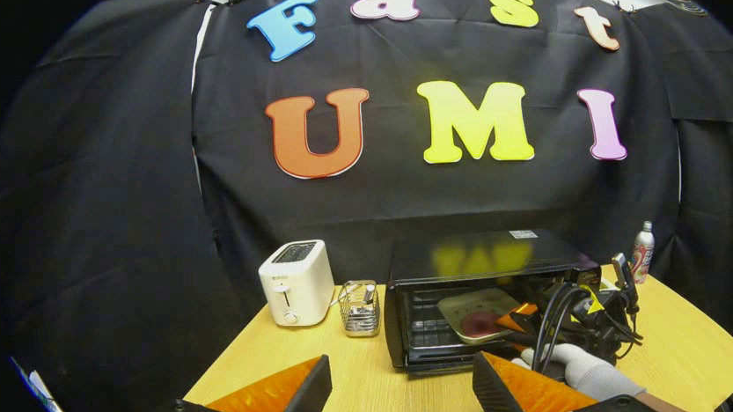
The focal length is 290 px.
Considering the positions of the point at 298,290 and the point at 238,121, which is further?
the point at 238,121

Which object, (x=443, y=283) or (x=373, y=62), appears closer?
(x=443, y=283)

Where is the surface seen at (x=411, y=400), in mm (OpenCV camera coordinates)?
(57, 328, 320)

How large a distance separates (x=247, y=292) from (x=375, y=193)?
592 mm

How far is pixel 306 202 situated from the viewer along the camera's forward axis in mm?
834

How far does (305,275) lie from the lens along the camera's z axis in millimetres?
541

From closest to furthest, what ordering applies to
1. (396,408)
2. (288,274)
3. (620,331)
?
(620,331), (396,408), (288,274)

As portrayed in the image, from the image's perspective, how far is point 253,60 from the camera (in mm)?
789

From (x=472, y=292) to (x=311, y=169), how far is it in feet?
1.931

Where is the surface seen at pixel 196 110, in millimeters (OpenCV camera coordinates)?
(-582, -385, 775)

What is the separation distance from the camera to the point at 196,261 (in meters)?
0.747

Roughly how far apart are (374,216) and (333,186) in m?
0.156

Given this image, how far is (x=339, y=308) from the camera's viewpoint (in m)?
0.629

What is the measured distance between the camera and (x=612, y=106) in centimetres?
65.6

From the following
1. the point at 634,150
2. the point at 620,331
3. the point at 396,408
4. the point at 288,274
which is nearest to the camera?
the point at 620,331

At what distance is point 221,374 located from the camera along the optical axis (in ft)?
1.268

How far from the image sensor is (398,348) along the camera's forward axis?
0.382 m

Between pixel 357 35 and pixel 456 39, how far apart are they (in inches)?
12.61

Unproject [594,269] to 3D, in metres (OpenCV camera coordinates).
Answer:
(0.329, 0.094, 0.299)

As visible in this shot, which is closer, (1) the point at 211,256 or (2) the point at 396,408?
(2) the point at 396,408

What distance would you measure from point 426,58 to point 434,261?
737mm

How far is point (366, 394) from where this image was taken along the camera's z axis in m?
0.344

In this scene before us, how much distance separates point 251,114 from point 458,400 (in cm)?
97.4
